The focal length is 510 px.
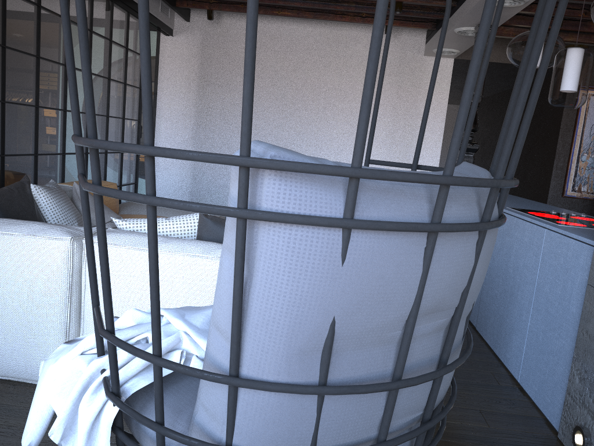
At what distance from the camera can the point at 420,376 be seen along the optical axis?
0.68 meters

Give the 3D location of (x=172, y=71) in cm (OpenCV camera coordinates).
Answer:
(-170, -212, 705)

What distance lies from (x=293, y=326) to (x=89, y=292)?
1.70 metres

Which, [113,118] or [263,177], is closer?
[263,177]

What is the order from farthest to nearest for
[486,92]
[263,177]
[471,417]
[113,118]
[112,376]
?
[486,92] > [113,118] > [471,417] > [112,376] > [263,177]

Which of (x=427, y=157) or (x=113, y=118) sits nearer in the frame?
(x=113, y=118)

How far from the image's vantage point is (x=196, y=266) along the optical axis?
204 cm

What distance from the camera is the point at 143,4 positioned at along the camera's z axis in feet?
1.81

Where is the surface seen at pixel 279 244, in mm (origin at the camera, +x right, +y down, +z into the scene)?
(-20, 20, 583)

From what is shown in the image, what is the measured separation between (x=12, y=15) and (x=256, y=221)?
3.89 m

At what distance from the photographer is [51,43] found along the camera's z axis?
4132 mm

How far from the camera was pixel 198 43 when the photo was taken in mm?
6968

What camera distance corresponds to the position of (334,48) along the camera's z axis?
22.5 ft

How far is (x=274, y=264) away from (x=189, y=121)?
22.5ft

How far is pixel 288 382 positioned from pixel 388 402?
0.15 m

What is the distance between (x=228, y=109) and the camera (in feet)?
23.2

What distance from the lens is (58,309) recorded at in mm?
2105

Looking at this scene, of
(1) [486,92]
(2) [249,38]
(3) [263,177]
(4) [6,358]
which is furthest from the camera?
(1) [486,92]

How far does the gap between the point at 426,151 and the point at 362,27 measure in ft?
6.08

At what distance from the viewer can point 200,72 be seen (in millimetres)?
7022

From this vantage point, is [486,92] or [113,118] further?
[486,92]

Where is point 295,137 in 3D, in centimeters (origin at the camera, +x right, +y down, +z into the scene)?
(-2, -122, 707)

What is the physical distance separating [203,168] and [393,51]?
3007 millimetres
